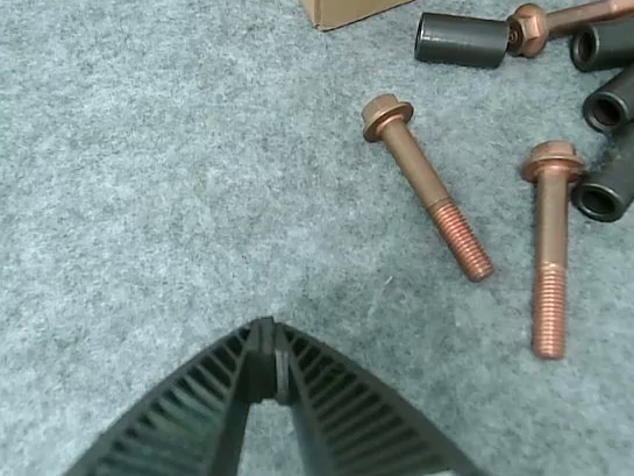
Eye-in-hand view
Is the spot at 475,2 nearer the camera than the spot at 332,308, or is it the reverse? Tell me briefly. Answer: The closer one is the spot at 332,308.
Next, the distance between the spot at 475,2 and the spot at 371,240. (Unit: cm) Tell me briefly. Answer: Estimated: 13 centimeters.
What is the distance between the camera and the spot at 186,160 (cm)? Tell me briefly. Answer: Roughly 20 centimeters.
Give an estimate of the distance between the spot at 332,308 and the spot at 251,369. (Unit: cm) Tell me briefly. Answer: The distance is about 7 centimeters.
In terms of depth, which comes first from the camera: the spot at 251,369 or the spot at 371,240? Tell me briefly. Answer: It looks like the spot at 251,369 is nearer.
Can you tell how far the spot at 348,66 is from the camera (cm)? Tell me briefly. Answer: Roughly 22 centimeters from the viewpoint.
